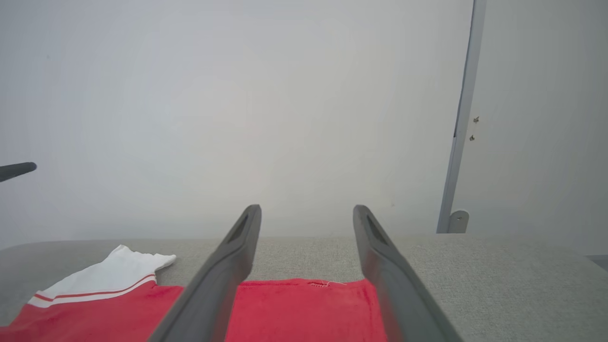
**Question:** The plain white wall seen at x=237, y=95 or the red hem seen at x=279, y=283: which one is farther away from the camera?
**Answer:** the plain white wall

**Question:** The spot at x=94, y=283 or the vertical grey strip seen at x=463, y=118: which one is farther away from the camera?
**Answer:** the vertical grey strip seen at x=463, y=118

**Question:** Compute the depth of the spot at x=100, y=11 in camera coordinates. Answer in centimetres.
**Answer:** 35.8 centimetres

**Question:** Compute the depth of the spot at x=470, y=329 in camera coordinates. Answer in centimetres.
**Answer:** 21.2 centimetres

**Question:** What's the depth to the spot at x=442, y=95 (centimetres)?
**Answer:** 41.3 centimetres

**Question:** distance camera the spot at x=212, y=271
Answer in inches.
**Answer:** 2.9 inches

